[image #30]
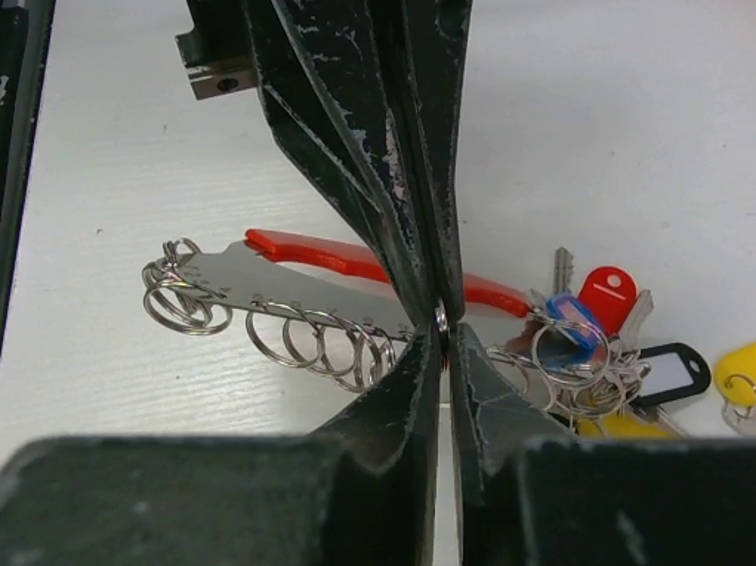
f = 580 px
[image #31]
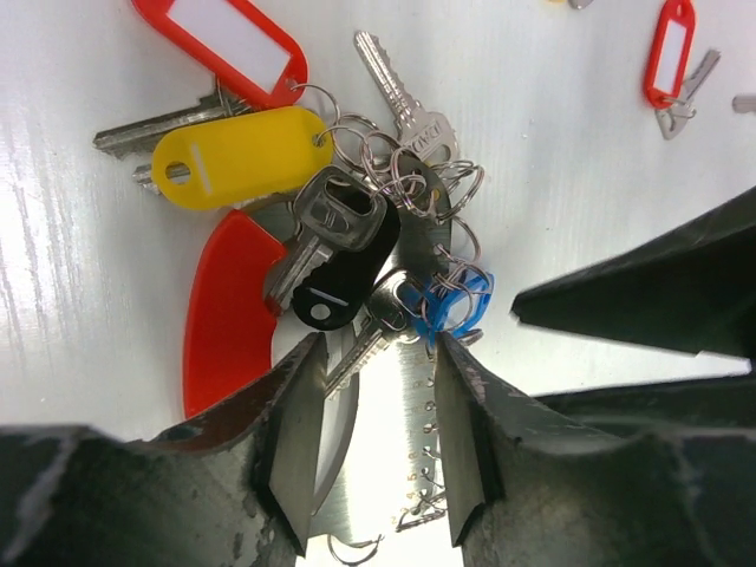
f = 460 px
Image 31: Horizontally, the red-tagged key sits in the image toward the left.
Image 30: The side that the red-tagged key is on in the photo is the right.
